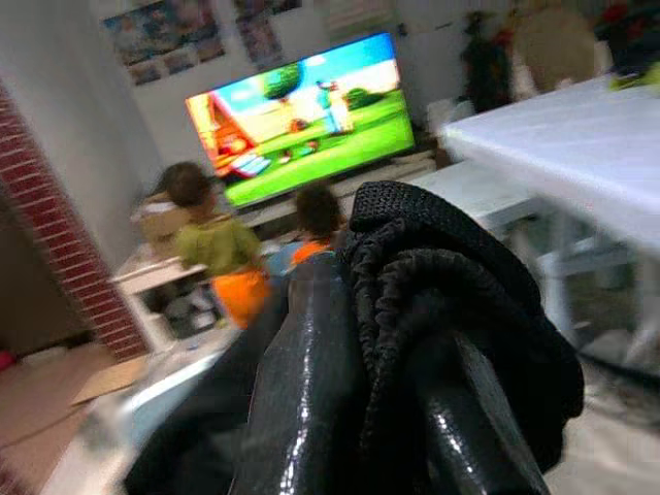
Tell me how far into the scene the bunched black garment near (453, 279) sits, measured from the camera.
7.0 centimeters or so.
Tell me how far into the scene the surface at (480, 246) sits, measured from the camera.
7.6 centimeters or so.
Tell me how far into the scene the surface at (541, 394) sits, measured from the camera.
8.9 centimeters or so.
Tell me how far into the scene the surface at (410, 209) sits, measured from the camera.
7.5 centimeters or so.
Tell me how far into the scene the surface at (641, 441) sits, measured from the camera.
87.1 centimeters or so.
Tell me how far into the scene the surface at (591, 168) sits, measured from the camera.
45.8 centimeters or so.
